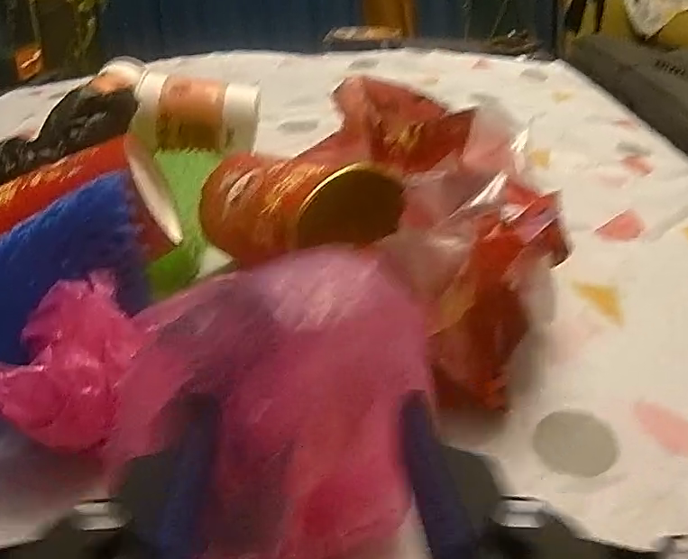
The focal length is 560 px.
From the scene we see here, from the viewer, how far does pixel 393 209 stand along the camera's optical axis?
226mm

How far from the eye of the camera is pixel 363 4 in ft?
10.17

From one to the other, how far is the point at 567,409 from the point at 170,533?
6.35 inches

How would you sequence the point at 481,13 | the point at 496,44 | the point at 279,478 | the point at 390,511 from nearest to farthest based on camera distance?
the point at 279,478
the point at 390,511
the point at 496,44
the point at 481,13

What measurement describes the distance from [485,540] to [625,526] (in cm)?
10.9

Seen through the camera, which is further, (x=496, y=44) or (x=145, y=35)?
(x=145, y=35)

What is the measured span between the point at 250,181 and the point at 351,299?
139mm

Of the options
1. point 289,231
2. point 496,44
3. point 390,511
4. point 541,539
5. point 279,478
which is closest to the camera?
point 541,539

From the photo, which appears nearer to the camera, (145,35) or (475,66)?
(475,66)

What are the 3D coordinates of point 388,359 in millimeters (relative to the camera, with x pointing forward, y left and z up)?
(117, -9, -17)

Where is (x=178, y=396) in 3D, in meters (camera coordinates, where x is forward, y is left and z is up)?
(0.109, 0.033, -0.024)

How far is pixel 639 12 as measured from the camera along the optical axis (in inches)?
88.91

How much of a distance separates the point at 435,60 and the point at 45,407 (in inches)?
23.72

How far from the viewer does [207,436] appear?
0.10 meters

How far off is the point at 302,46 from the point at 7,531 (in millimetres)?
3463

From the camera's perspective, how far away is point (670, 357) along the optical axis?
0.693 feet

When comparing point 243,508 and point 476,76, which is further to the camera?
point 476,76

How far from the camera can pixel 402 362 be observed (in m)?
0.12

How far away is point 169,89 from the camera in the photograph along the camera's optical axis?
348 mm

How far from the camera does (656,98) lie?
1.67 metres

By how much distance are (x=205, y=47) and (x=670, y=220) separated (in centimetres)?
343.4

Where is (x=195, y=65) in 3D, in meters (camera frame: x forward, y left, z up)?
(0.647, 0.184, 0.269)

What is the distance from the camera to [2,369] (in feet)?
0.52
